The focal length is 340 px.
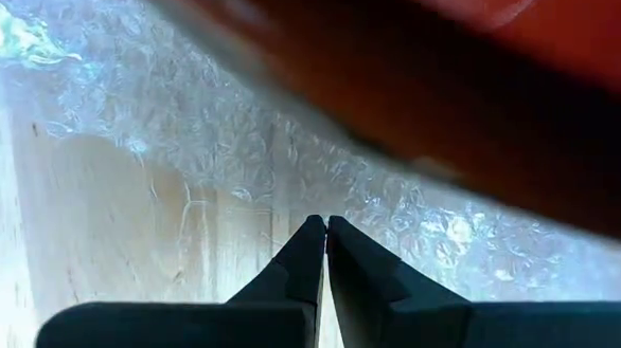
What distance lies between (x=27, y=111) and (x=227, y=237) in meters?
0.070

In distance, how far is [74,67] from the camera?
0.096 m

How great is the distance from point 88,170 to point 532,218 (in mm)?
139

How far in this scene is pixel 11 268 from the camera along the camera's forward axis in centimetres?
11.1

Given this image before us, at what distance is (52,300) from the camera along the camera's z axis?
0.374 ft

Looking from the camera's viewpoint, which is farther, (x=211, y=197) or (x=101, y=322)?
(x=211, y=197)

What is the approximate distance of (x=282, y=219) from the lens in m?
0.108

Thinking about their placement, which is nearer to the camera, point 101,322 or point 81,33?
point 101,322

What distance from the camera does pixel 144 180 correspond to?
0.342 ft

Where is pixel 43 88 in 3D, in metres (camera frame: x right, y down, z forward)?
(-0.077, -0.025, 0.097)

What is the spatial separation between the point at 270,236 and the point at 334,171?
1.15 inches

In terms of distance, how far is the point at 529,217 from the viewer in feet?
0.358

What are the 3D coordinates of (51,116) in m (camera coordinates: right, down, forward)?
(-0.076, -0.017, 0.099)

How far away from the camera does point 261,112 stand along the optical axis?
0.099 metres

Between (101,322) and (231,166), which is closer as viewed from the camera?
(101,322)

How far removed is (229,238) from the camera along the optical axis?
110 millimetres

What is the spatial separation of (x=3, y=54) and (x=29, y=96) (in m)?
0.012

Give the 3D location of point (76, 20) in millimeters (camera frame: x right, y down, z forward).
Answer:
(-64, -42, 92)

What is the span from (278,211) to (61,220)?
0.070 metres

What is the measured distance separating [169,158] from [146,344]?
0.076m

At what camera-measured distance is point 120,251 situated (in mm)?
110
